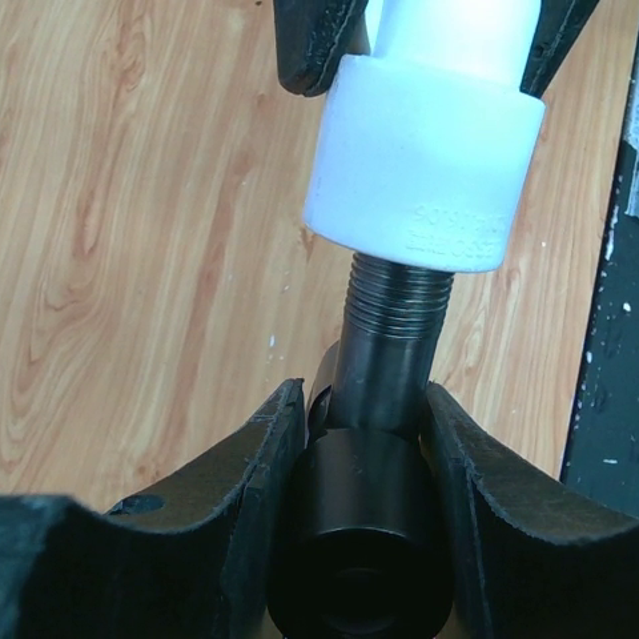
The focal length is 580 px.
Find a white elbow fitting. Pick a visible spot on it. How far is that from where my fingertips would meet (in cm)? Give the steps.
Where the fingertips would meet: pixel (362, 392), depth ≈ 14.9 cm
White elbow fitting: pixel (430, 125), depth ≈ 8.7 cm
Forward = object depth − fingertip depth = 8.7 − 14.9 = -6.2 cm
Right of the fingertips ≈ 1.1 cm
Down from the fingertips ≈ -4.8 cm
Distance = √(forward² + right² + down²) = √((-6.2)² + 1.1² + (-4.8)²) = 7.9 cm
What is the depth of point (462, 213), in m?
0.093
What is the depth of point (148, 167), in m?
0.415
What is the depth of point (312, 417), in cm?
12.6
